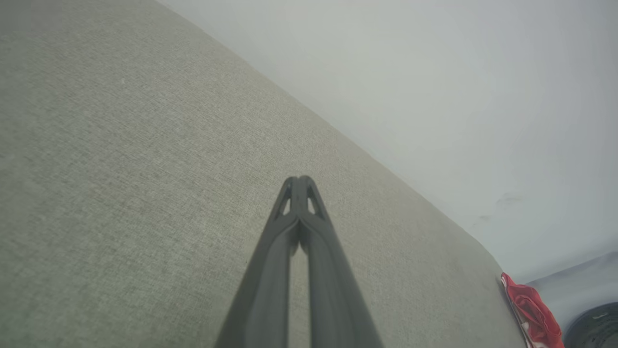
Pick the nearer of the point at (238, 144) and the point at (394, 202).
The point at (238, 144)
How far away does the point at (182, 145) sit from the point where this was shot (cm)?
Approximately 21.2 cm
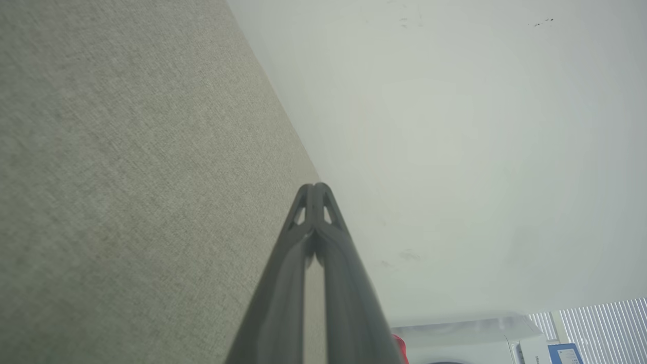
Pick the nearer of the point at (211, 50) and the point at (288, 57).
The point at (211, 50)
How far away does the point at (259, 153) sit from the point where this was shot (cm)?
Approximately 28.1 cm
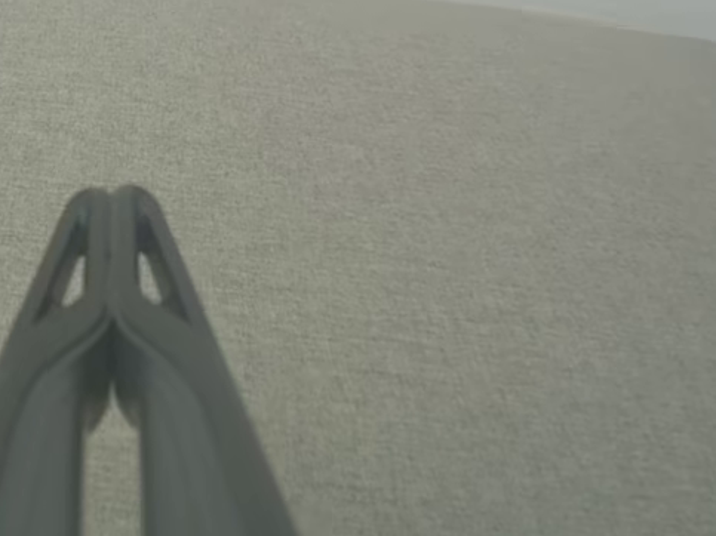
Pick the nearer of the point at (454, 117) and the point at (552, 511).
The point at (552, 511)
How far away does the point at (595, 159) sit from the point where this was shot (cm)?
Approximately 35.9 cm
